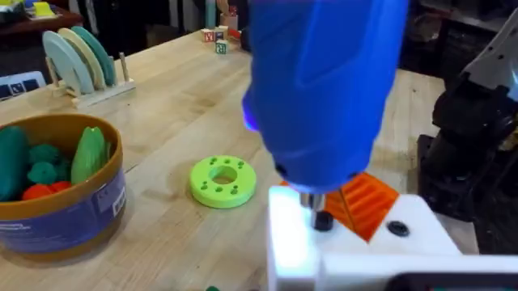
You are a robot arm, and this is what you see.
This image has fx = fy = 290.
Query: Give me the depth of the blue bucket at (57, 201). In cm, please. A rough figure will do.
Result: 24 centimetres
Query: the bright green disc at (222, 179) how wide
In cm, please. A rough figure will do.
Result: 8 centimetres
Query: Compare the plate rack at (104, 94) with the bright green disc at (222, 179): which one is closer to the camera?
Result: the bright green disc
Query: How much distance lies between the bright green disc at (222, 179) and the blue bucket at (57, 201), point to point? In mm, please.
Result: 203 millimetres
